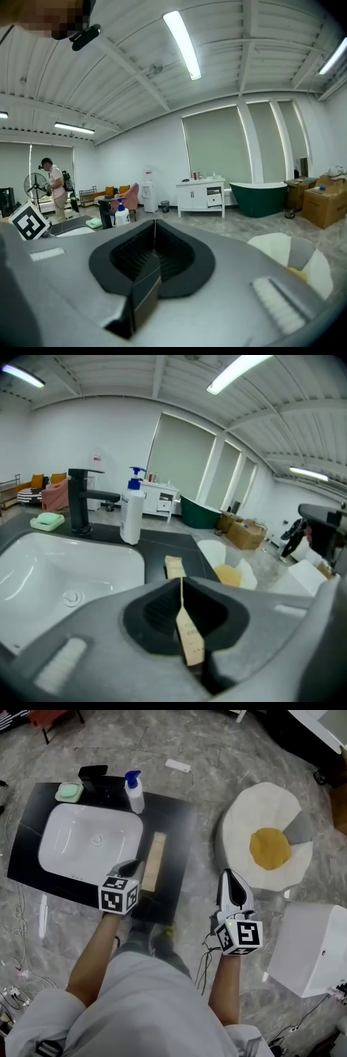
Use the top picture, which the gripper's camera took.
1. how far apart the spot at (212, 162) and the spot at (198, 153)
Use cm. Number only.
42.8
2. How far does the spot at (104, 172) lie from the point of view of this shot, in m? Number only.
3.674
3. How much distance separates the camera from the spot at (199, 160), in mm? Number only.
2617
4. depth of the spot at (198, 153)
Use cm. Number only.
262.0
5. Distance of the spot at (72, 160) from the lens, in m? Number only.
2.984
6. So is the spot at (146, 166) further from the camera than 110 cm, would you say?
yes
